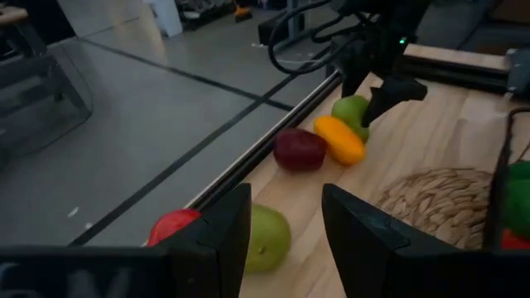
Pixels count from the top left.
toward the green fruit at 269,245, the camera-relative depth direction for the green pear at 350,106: closer
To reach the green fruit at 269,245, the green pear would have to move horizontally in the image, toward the left.
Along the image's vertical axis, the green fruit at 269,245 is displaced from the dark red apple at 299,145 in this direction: down.
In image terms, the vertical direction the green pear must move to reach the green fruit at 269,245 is down.
